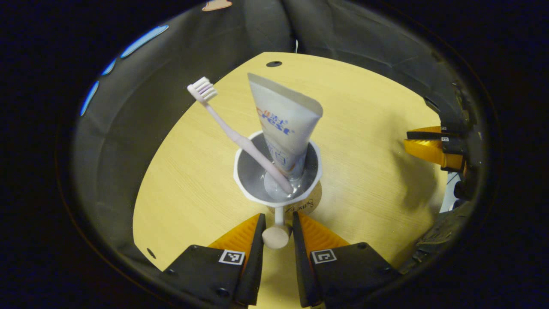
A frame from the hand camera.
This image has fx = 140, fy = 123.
Q: Which has the larger distance to the camera, the point at (265, 235) or the point at (338, 156)?
A: The point at (338, 156).
Q: The point at (264, 222) — depth?
A: Approximately 120 mm.
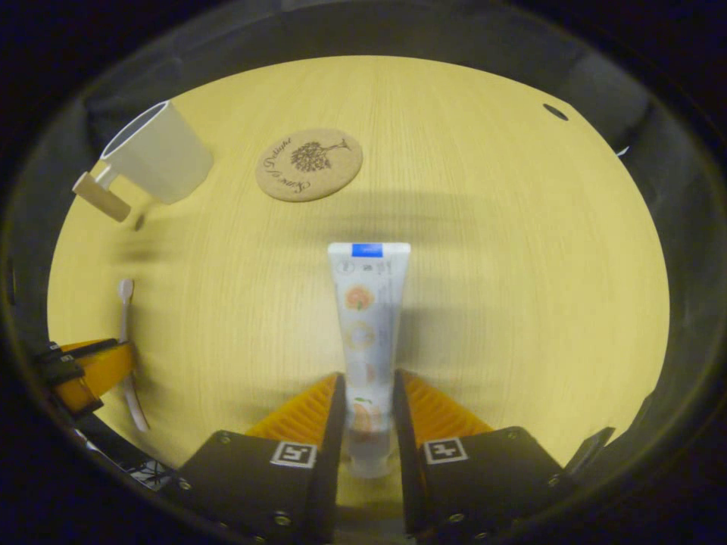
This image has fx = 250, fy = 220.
Q: Which has the larger distance to the camera, the point at (485, 281) or the point at (282, 111)?
A: The point at (282, 111).
Q: The point at (192, 147) — depth?
A: Approximately 148 mm.
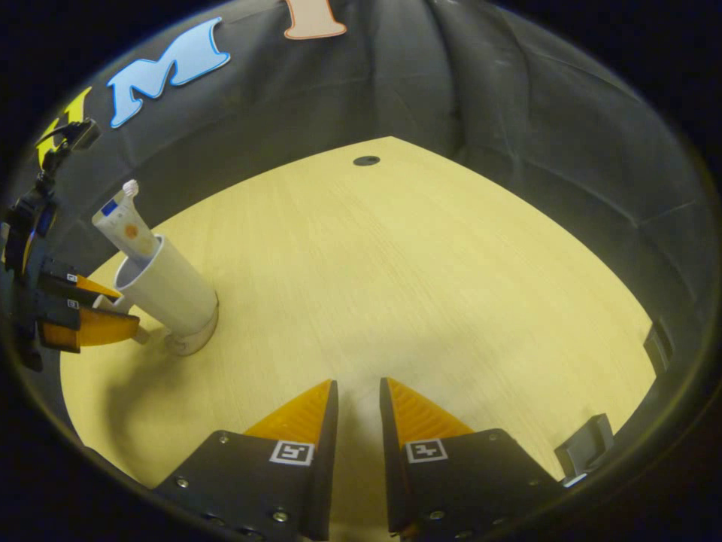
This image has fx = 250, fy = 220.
Q: Which has the larger distance to the camera, the cup seen at (169, 290) or the coaster seen at (195, 339)?
A: The coaster.
Q: The point at (243, 163) — depth?
A: Approximately 505 mm.
